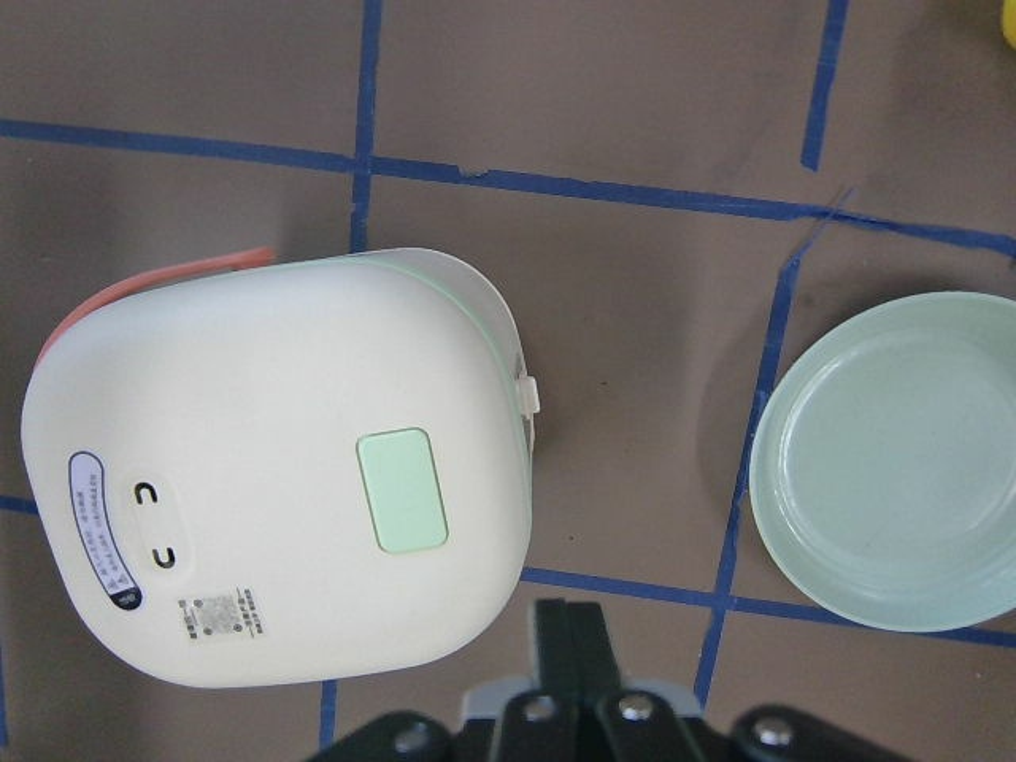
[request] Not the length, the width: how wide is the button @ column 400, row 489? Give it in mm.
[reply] About 26 mm.
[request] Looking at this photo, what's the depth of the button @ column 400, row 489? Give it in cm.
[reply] Around 25.7 cm.
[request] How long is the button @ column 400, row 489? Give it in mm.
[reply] About 45 mm, I think.
